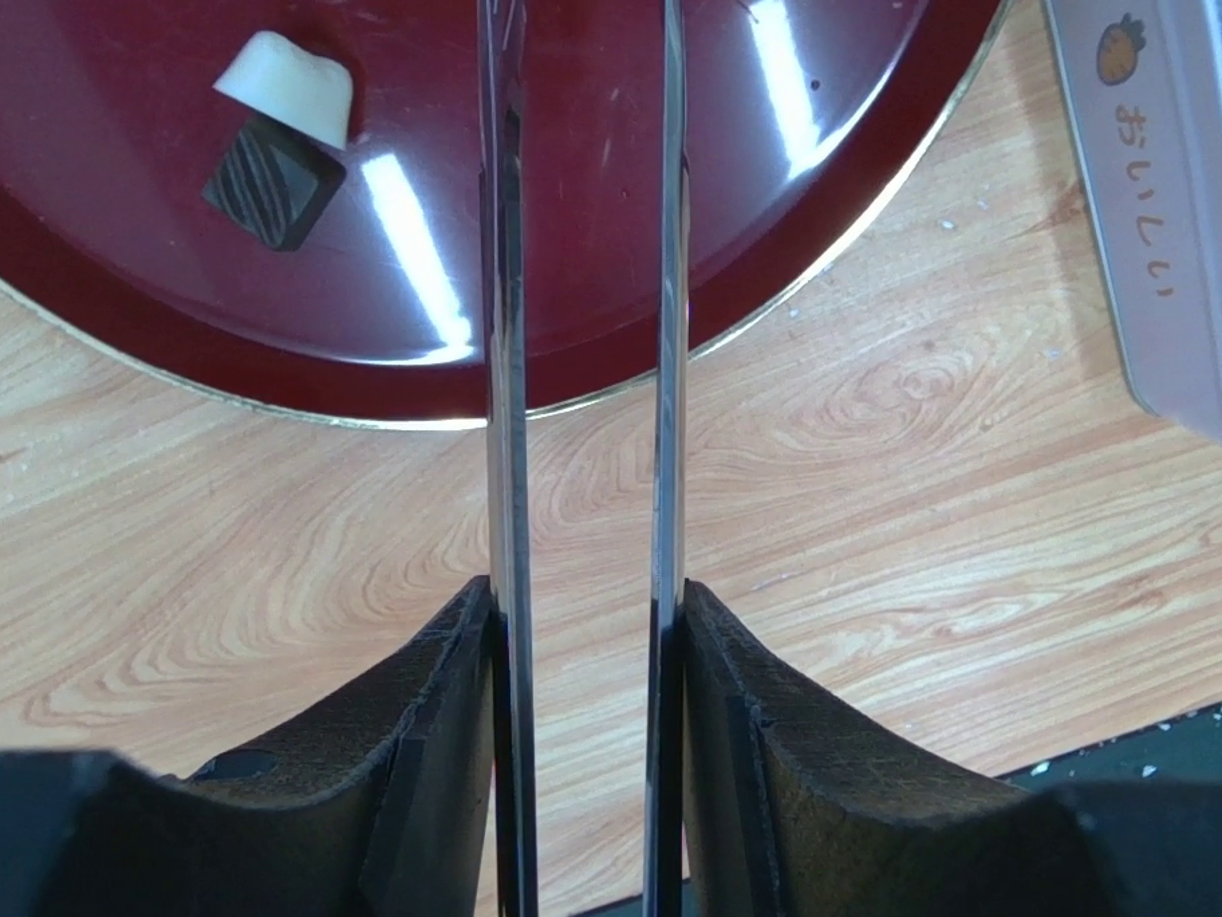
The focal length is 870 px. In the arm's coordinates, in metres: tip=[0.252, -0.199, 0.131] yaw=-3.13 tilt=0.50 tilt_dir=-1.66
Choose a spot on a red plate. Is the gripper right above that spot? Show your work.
Red plate: pixel (35, 111)
Spot straight below the gripper: (569, 403)
Error right in the picture ≈ -0.137 m
Error up in the picture ≈ 0.081 m
Picture right, in the arm's axes = (cos(yaw), sin(yaw)) = (cos(-3.13), sin(-3.13)) = (-1.000, -0.012)
Picture up, in the arm's axes = (-sin(yaw), cos(yaw)) = (0.012, -1.000)
Move = error right × picture right + error up × picture up = -0.137 × (-1.000, -0.012) + 0.081 × (0.012, -1.000) = (0.138, -0.079) m
Goal = tip + move = (0.252, -0.199) + (0.138, -0.079) = (0.390, -0.278) m
Distance to move = √(0.138² + (-0.079)²) = 0.159 m
Lined up (within 0.02 m)? 0.159 ≥ 0.02, so no
